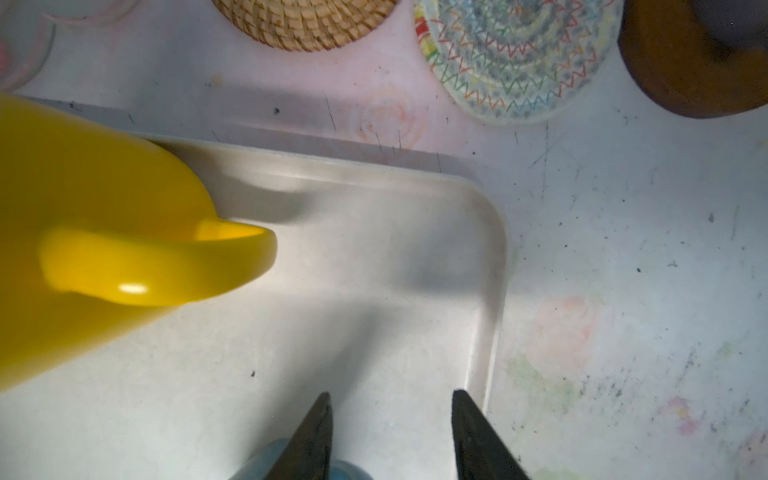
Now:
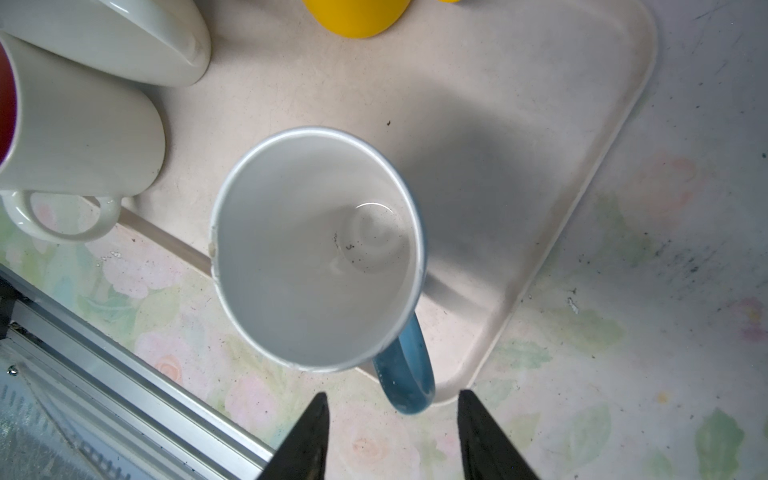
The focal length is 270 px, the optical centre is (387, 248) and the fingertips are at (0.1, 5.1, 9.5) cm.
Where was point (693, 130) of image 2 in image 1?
[569, 268]
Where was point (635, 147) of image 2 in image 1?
[523, 303]
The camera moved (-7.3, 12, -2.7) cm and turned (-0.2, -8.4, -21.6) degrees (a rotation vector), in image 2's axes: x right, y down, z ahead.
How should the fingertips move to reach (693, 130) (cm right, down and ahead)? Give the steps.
Same point in image 1: (569, 268)
Lens distortion: small
Without the rotation = (569, 268) rotated by (0.2, 8.4, 21.6) degrees = (609, 351)
Disparity in y = 351 - 130 = 221 px
Pixels from centre = 351 - 248 = 103 px
Depth = (focal length * move down - pixels from centre * move ahead) / disparity = (270 * 12 - 103 * (-2.7)) / 221 = (3240 - (-278.1)) / 221 = 3518.1 / 221 = 15.9 cm
Right of the camera: about 18.0 cm
Down from the camera: about -6.6 cm
Offset = (right, down, depth) - fingertips = (18.0, -6.6, 15.9) - (0.1, 5.1, 9.5) = (17.9, -11.7, 6.4) cm
Would the fingertips close on that exact spot? no
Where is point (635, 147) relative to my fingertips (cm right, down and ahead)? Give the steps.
Same point in image 1: (523, 303)
Lens distortion: small
Without the rotation = (523, 303) rotated by (0.2, 8.4, 21.6) degrees = (542, 364)
Disparity in y = 364 - 147 = 217 px
Pixels from centre = 364 - 248 = 116 px
Depth = (focal length * move down - pixels from centre * move ahead) / disparity = (270 * 12 - 116 * (-2.7)) / 217 = (3240 - (-313.2)) / 217 = 3553.2 / 217 = 16.4 cm
Right of the camera: about 15.1 cm
Down from the camera: about -5.8 cm
Offset = (right, down, depth) - fingertips = (15.1, -5.8, 16.4) - (0.1, 5.1, 9.5) = (15.0, -10.9, 6.9) cm
Would the fingertips close on that exact spot? no
